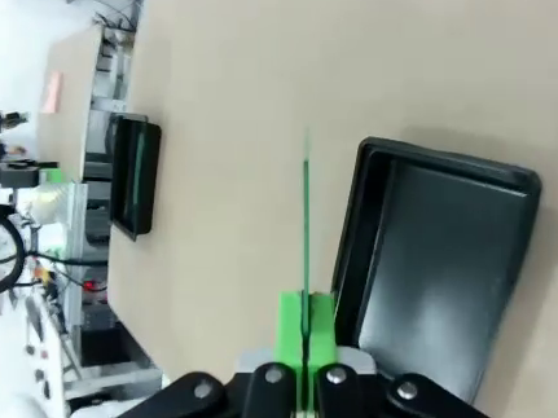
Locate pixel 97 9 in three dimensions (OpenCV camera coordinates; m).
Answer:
(-1.332, -1.433, 2.971)

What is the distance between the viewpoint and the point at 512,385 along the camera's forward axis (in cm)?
26.0

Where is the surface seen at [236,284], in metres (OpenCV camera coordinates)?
(-0.048, 0.084, 0.509)

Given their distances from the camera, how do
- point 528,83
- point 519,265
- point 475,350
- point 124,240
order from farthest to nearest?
point 124,240, point 475,350, point 528,83, point 519,265

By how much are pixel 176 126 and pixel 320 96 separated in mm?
291

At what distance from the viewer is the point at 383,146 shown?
31.7 cm

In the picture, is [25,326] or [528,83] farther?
[25,326]

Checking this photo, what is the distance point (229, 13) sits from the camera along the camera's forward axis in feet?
1.767

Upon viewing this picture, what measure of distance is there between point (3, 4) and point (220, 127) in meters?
3.014

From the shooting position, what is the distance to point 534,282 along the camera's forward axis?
255 millimetres

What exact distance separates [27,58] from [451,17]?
10.621 ft

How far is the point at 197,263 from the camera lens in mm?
582

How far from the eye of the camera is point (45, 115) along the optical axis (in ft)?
7.373

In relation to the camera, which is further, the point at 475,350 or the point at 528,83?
the point at 475,350

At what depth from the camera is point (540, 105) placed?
0.829ft

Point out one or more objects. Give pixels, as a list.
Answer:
- board (306, 223)

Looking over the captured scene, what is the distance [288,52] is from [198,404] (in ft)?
1.330

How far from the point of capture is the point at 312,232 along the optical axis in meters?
0.415
